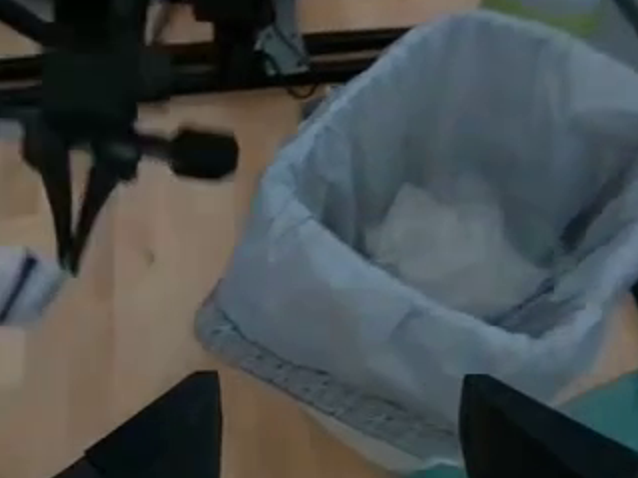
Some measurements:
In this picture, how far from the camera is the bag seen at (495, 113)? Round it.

45 centimetres

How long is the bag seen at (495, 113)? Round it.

28 centimetres

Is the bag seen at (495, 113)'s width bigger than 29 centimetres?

no

